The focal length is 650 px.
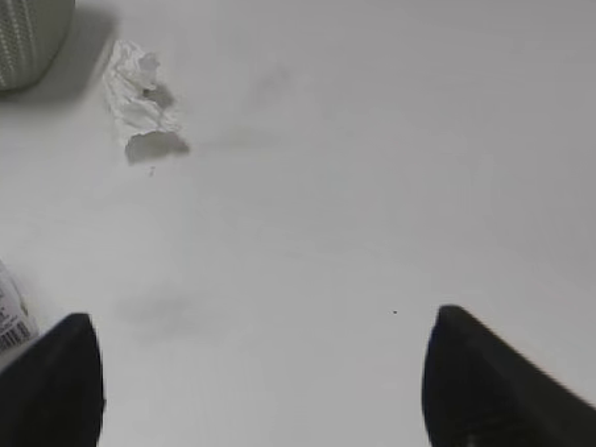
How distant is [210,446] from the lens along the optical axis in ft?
1.10

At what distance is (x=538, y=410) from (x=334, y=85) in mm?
458

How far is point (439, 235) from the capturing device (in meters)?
0.43

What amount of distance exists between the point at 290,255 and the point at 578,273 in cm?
18.1

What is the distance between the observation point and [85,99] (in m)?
0.50

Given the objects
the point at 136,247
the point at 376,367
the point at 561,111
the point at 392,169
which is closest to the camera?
the point at 376,367

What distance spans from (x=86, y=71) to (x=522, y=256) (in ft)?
1.18

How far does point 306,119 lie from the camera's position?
0.50m

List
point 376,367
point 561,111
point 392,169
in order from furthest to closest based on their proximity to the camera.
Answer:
point 561,111, point 392,169, point 376,367

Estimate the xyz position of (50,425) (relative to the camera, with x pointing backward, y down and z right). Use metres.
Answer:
(-0.093, 0.029, -0.036)

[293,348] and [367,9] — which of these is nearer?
[293,348]

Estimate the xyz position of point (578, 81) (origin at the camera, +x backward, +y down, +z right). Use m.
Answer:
(-0.534, -0.115, 0.225)

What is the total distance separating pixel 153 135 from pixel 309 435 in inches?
9.87

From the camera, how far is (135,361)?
363 millimetres

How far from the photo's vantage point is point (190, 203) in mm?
438

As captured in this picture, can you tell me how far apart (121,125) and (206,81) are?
0.312 feet

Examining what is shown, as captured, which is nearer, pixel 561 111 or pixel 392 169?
pixel 392 169

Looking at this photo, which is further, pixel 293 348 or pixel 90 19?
pixel 90 19

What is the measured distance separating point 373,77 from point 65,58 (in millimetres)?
254

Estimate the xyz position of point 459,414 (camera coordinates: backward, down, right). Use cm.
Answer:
(-10.4, 3.0, 2.6)

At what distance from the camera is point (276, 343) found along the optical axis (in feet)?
1.23

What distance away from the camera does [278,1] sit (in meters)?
0.59

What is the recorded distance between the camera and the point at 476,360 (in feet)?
0.32
